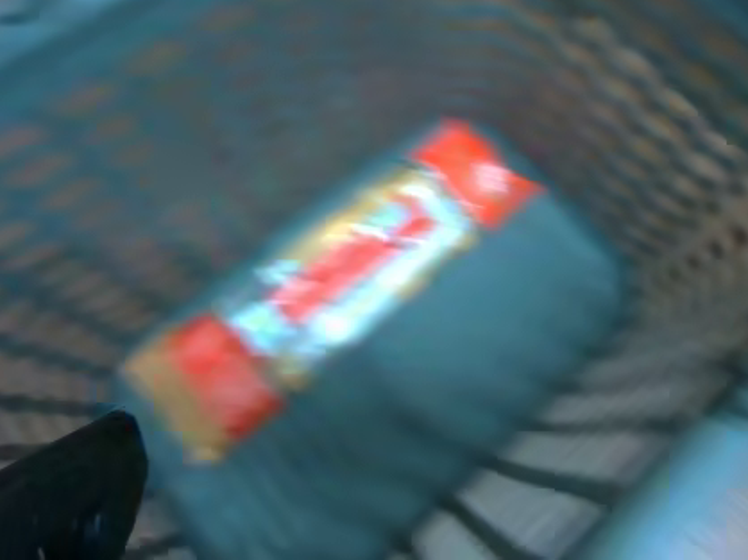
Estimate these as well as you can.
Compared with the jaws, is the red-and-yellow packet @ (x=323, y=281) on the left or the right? Left
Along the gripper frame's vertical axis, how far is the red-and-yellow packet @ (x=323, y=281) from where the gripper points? Down: 14.5 cm
